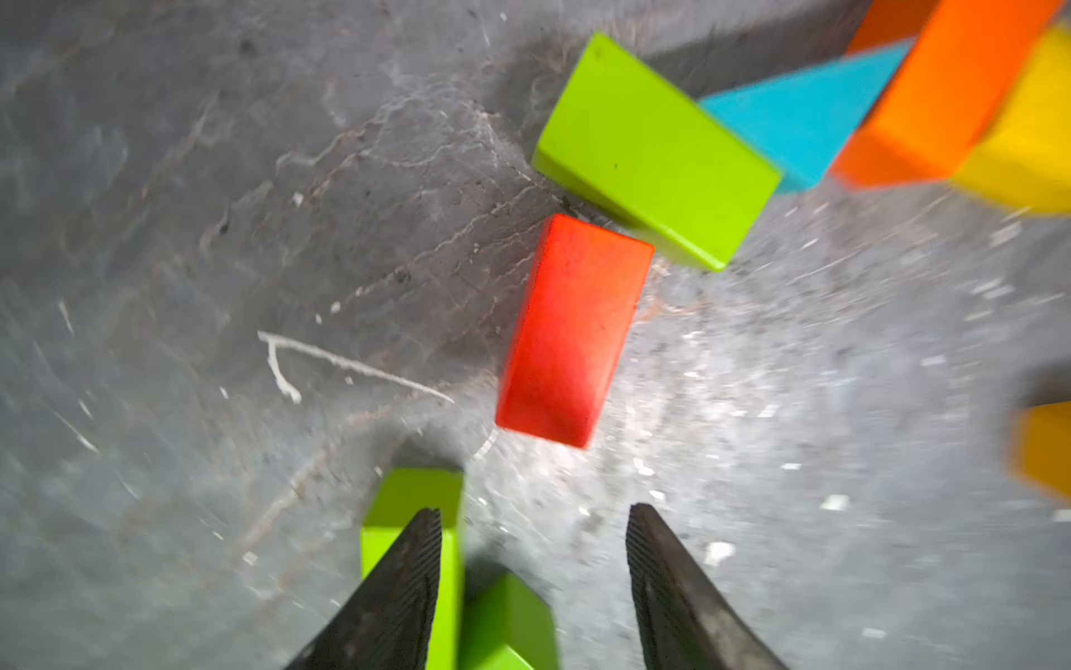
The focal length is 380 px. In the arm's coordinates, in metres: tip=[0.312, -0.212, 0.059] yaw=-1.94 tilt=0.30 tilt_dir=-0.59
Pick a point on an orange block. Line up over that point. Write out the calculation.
Orange block: at (942, 99)
Where the gripper would land: (526, 444)
Error right in the image ≈ 0.106 m
Error up in the image ≈ 0.101 m
Image right, in the arm's axes = (cos(yaw), sin(yaw)) = (cos(-1.94), sin(-1.94)) = (-0.361, -0.933)
Image up, in the arm's axes = (-sin(yaw), cos(yaw)) = (0.933, -0.361)
Move = error right · image right + error up · image up = 0.106 · (-0.361, -0.933) + 0.101 · (0.933, -0.361) = (0.056, -0.135) m
Target = tip + move = (0.312, -0.212) + (0.056, -0.135) = (0.368, -0.347) m
Distance to move = √(0.056² + (-0.135)²) = 0.146 m
Lined up already (within 0.02 m)? 0.146 ≥ 0.02, so no
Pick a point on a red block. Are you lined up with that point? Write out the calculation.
Red block: at (589, 268)
Where the gripper would land: (526, 444)
Error right in the image ≈ 0.016 m
Error up in the image ≈ 0.062 m
Image right, in the arm's axes = (cos(yaw), sin(yaw)) = (cos(-1.94), sin(-1.94)) = (-0.361, -0.933)
Image up, in the arm's axes = (-sin(yaw), cos(yaw)) = (0.933, -0.361)
Move = error right · image right + error up · image up = 0.016 · (-0.361, -0.933) + 0.062 · (0.933, -0.361) = (0.052, -0.037) m
Target = tip + move = (0.312, -0.212) + (0.052, -0.037) = (0.364, -0.249) m
Distance to move = √(0.052² + (-0.037)²) = 0.064 m
Lined up (within 0.02 m)? 0.064 ≥ 0.02, so no
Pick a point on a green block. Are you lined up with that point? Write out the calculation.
Green block: at (630, 147)
Where the gripper would land: (526, 444)
Error right in the image ≈ 0.025 m
Error up in the image ≈ 0.090 m
Image right, in the arm's axes = (cos(yaw), sin(yaw)) = (cos(-1.94), sin(-1.94)) = (-0.361, -0.933)
Image up, in the arm's axes = (-sin(yaw), cos(yaw)) = (0.933, -0.361)
Move = error right · image right + error up · image up = 0.025 · (-0.361, -0.933) + 0.090 · (0.933, -0.361) = (0.075, -0.056) m
Target = tip + move = (0.312, -0.212) + (0.075, -0.056) = (0.387, -0.268) m
Distance to move = √(0.075² + (-0.056)²) = 0.094 m
Lined up (within 0.02 m)? 0.094 ≥ 0.02, so no
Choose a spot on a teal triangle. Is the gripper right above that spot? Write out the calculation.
Teal triangle: at (797, 115)
Where the gripper would land: (526, 444)
Error right in the image ≈ 0.068 m
Error up in the image ≈ 0.097 m
Image right, in the arm's axes = (cos(yaw), sin(yaw)) = (cos(-1.94), sin(-1.94)) = (-0.361, -0.933)
Image up, in the arm's axes = (-sin(yaw), cos(yaw)) = (0.933, -0.361)
Move = error right · image right + error up · image up = 0.068 · (-0.361, -0.933) + 0.097 · (0.933, -0.361) = (0.066, -0.098) m
Target = tip + move = (0.312, -0.212) + (0.066, -0.098) = (0.378, -0.310) m
Distance to move = √(0.066² + (-0.098)²) = 0.118 m
Lined up (within 0.02 m)? 0.118 ≥ 0.02, so no
